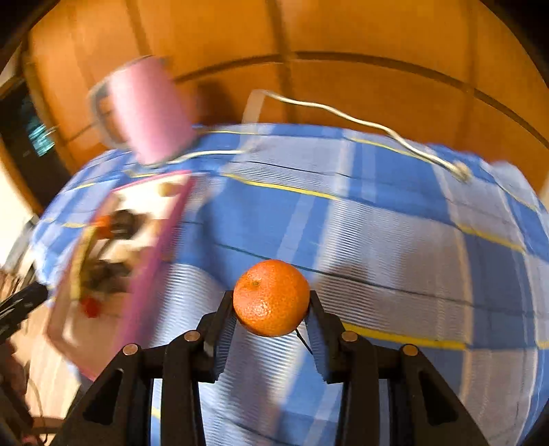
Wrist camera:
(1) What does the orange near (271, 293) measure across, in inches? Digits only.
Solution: 1.5
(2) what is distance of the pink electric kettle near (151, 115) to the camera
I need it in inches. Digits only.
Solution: 11.9
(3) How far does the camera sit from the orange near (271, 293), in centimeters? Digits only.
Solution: 9.4
